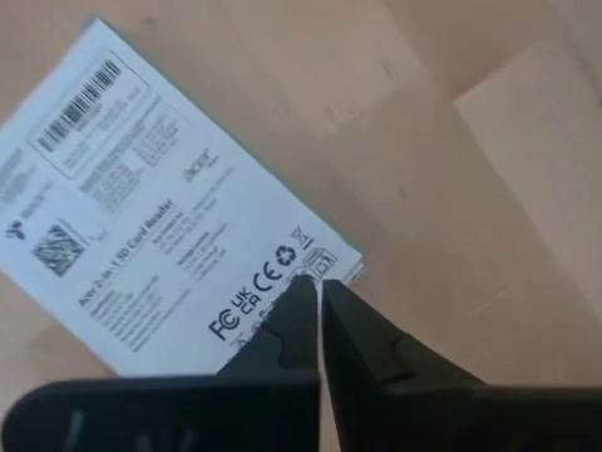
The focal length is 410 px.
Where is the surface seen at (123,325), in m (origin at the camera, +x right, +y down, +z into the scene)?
(-0.058, 0.032, 0.131)

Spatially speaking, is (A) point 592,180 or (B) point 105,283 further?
(A) point 592,180

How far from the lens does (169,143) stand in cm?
13.2

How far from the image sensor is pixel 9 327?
5.92 inches

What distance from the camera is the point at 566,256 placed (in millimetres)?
152

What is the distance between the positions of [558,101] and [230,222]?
0.125 m

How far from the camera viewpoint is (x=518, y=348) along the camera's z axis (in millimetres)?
154

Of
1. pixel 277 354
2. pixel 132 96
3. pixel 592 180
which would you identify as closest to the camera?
pixel 277 354

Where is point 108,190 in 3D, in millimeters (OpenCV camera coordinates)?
(-63, -12, 132)

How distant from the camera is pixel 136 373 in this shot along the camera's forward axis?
0.133 m

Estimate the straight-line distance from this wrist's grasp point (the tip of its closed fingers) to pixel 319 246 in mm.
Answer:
27

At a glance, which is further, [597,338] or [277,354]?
[597,338]

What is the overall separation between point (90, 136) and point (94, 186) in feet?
0.054

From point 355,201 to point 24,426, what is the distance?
0.125 metres

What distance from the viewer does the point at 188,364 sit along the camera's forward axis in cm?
13.2

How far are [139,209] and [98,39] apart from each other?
0.187 feet

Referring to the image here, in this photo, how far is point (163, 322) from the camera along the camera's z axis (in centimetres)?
13.1

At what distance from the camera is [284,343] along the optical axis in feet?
0.218

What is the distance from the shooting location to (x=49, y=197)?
13.2 centimetres

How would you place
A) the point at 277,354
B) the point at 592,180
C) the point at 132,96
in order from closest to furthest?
the point at 277,354
the point at 132,96
the point at 592,180

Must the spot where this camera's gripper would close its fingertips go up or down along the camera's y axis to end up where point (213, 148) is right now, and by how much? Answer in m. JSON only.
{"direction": "up", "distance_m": 0.043}

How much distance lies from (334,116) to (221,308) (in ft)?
0.256

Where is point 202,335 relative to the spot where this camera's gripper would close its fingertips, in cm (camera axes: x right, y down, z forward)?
(-3.9, 1.7, 2.2)

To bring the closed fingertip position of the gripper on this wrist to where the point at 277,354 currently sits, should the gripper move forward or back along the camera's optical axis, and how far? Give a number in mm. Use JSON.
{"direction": "back", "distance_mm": 47}

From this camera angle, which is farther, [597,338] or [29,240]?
[597,338]

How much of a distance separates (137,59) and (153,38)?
21 mm

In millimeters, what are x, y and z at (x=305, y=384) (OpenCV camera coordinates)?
(0, 14, 36)
